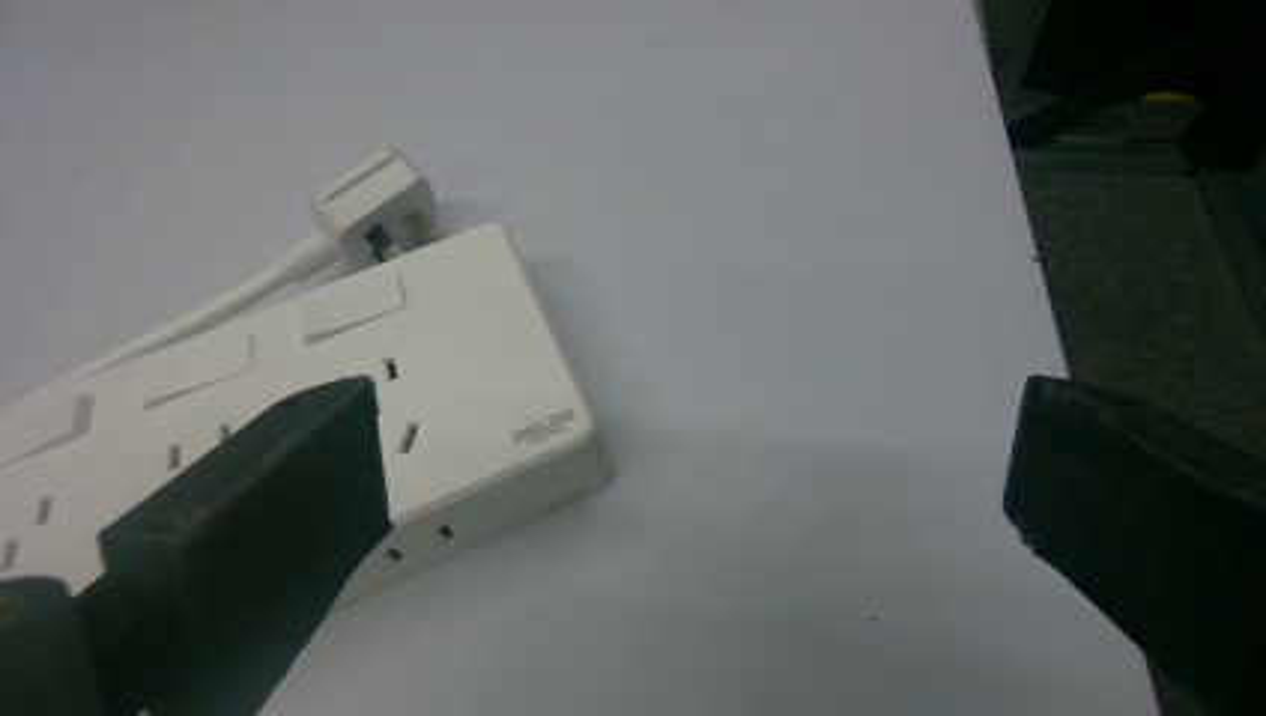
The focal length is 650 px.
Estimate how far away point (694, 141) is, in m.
0.26
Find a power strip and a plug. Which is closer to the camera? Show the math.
Power strip: pixel (428, 323), depth ≈ 17.9 cm
Plug: pixel (371, 207), depth ≈ 20.6 cm
Comparison: 17.9 < 20.6
Closer to the camera: power strip
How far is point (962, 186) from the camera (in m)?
0.22
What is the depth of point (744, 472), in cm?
17.0
